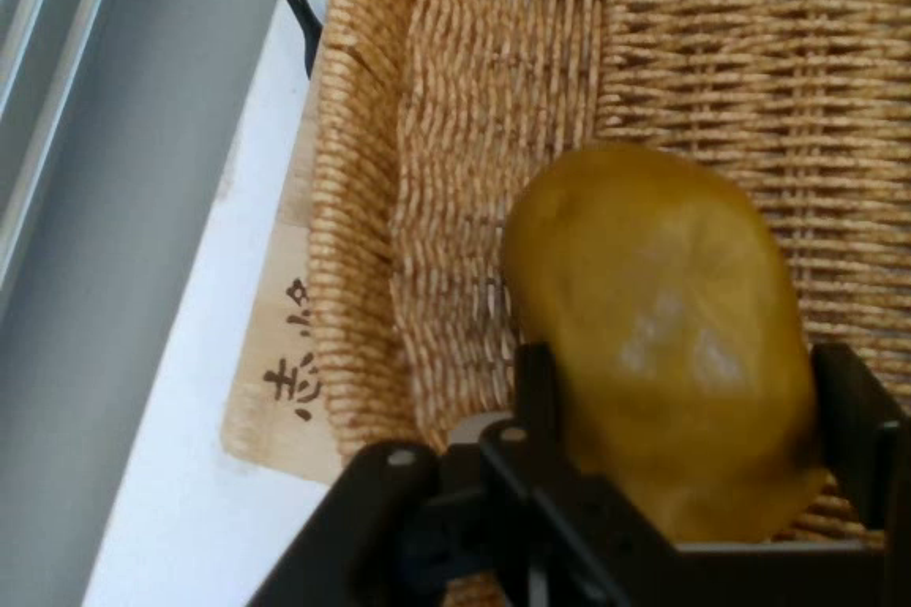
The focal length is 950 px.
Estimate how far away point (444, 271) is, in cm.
22.7
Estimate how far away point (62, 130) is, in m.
0.406
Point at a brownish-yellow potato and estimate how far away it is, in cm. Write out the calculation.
Position in the image: (643, 263)
Edges: (561, 380), (796, 304)
Apparent span = sqrt((796 - 561)^2 + (380 - 304)^2) = 247 px
True span ≈ 4.6 cm
Depth = focal length * true span / apparent span = 950 * 4.6 / 247 = 17.7 cm
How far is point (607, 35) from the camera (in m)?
0.255
